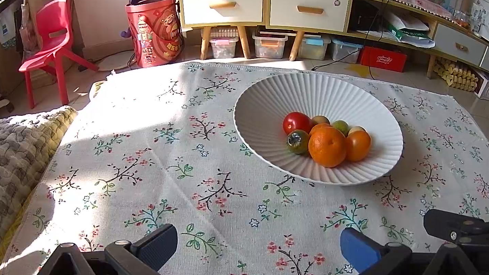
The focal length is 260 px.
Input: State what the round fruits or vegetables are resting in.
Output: They are resting in a white ribbed bowl.
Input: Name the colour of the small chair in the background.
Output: Red
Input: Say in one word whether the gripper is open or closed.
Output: Open
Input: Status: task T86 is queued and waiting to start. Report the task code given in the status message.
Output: The task code is T86.
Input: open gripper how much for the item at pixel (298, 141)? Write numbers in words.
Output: two centimetres
